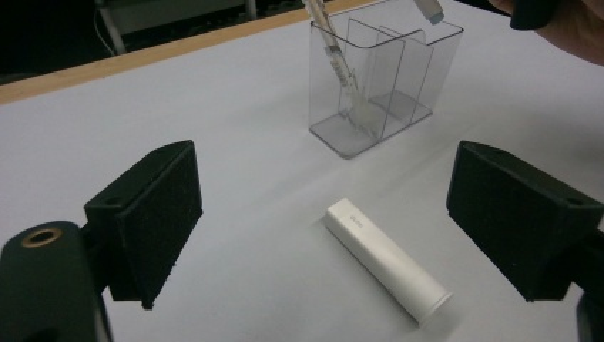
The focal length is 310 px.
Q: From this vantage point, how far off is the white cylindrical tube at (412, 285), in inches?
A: Estimated at 7 in.
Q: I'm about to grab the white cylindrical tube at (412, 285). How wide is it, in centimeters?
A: roughly 2 cm
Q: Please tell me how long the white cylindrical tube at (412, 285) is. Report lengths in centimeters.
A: close to 9 cm
